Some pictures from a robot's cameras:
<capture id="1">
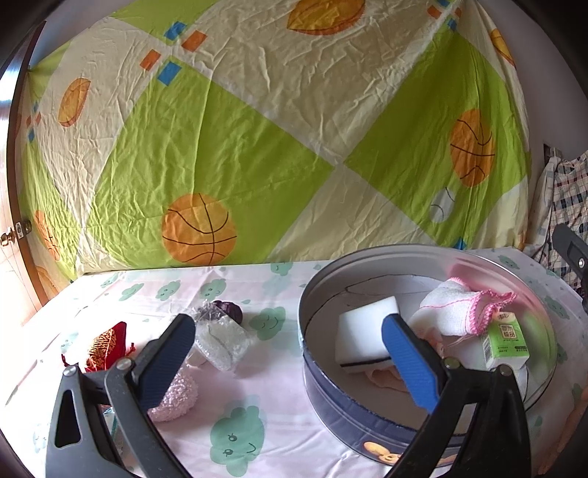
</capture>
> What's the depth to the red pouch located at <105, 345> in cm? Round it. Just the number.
18
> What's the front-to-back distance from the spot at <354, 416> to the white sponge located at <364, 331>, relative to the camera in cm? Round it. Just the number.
7
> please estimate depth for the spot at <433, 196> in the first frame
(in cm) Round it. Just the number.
35
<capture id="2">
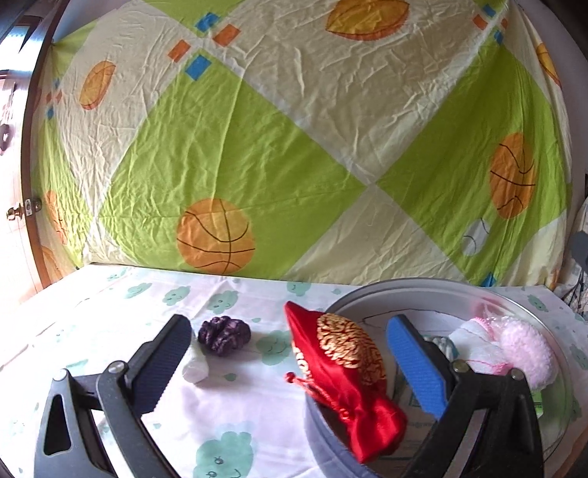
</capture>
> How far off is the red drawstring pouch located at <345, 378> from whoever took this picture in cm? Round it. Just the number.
11
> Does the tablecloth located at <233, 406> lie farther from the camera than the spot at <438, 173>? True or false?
false
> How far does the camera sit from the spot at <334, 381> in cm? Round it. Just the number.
11
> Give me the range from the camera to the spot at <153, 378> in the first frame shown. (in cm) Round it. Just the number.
6
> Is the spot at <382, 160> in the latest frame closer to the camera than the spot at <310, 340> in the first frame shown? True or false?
false
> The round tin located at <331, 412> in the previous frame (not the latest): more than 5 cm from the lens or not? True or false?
true
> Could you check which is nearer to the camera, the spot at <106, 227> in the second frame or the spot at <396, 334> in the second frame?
spot at <396, 334> in the second frame
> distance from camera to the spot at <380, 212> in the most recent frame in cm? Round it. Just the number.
35
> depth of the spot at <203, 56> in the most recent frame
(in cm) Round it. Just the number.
28
